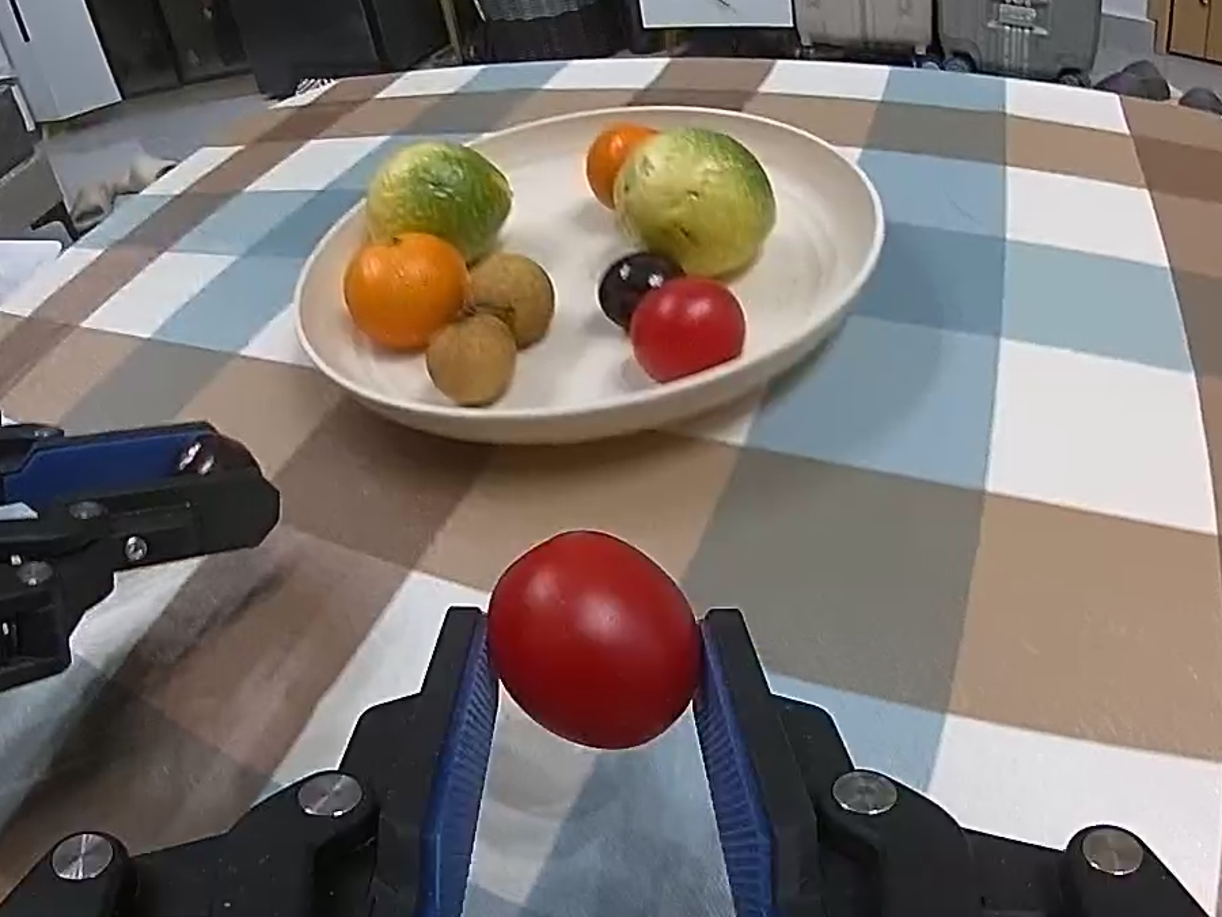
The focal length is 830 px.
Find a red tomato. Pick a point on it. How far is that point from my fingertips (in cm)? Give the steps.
Where the fingertips would meet: pixel (598, 663), depth ≈ 12.9 cm
Red tomato: pixel (594, 637), depth ≈ 10.7 cm
Forward = object depth - fingertip depth = 10.7 - 12.9 = -2.2 cm
Right of the fingertips ≈ -0.1 cm
Down from the fingertips ≈ -1.0 cm
Distance = √(forward² + right² + down²) = √((-2.2)² + (-0.1)² + (-1.0)²) = 2.4 cm
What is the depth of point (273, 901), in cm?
6.0
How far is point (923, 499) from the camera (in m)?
0.195
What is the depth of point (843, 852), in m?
0.071
